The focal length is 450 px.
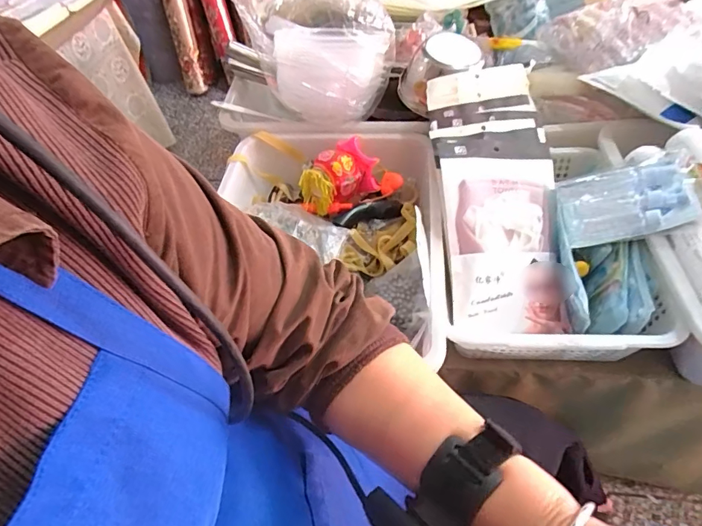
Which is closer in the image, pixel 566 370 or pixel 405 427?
pixel 405 427

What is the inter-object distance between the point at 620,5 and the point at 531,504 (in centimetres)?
98.6

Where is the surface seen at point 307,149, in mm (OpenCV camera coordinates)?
(-79, -206, 819)

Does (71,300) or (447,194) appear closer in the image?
(71,300)

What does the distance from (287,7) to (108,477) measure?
3.377 feet

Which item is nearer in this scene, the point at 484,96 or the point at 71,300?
the point at 71,300

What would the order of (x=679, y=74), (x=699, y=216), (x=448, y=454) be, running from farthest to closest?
(x=679, y=74)
(x=699, y=216)
(x=448, y=454)

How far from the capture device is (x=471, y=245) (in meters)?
0.606

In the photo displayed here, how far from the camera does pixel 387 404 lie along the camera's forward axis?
28.5cm

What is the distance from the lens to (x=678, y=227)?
57.7 centimetres

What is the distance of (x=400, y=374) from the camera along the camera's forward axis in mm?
293

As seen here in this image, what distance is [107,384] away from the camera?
16.4 cm

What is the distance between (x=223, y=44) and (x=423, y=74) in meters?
1.544

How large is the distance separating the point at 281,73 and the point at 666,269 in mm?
653

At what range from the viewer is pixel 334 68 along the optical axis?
2.319 feet

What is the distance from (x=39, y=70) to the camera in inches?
6.68

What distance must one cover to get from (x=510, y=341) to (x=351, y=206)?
347mm

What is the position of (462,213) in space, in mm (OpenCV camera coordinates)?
(150, -66, 613)

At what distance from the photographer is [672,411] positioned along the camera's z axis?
666 mm

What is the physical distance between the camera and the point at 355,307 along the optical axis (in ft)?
0.999

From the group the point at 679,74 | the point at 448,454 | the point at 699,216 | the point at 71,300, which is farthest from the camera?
the point at 679,74

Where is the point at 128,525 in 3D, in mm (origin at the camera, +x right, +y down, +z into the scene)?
(-78, 91, 156)

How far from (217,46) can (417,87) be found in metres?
1.592
